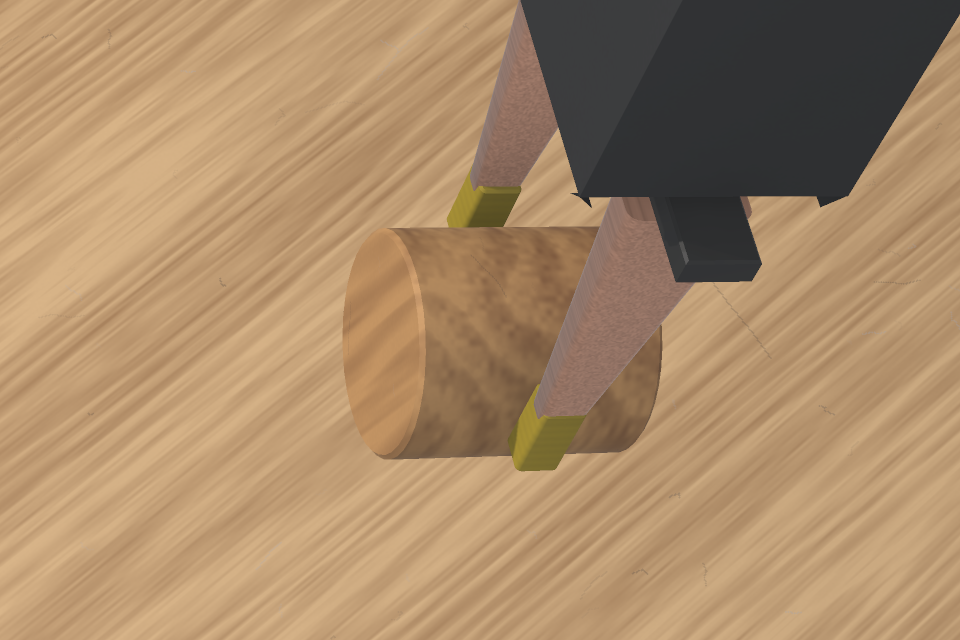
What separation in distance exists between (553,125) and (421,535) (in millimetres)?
211

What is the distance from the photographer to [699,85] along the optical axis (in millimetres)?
587

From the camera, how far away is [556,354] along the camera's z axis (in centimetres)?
66.3

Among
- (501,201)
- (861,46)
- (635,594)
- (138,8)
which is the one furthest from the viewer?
(138,8)

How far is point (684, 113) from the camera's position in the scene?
593 mm

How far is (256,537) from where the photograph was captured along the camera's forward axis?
878 millimetres

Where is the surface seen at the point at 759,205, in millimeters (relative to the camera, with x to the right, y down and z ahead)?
(70, -29, 932)

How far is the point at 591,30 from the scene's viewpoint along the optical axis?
1.968 feet

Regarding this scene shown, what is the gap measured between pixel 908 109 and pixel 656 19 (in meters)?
0.382

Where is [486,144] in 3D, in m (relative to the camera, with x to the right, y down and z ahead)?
(0.001, -0.033, 0.693)

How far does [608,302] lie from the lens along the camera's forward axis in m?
0.641

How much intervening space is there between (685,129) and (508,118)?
3.65 inches

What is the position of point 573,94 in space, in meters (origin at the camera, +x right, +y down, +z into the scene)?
(0.015, -0.037, 0.607)

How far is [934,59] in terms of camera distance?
37.70 inches

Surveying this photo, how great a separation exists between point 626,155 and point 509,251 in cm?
9.4

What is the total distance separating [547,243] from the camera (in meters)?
0.695

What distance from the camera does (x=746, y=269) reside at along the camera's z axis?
615 mm

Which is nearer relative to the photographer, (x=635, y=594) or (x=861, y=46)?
(x=861, y=46)

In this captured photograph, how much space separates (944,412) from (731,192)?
30.0 centimetres

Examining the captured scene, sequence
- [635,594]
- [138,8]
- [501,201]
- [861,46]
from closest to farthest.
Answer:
1. [861,46]
2. [501,201]
3. [635,594]
4. [138,8]

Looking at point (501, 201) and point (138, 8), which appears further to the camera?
point (138, 8)

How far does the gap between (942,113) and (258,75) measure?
0.175m
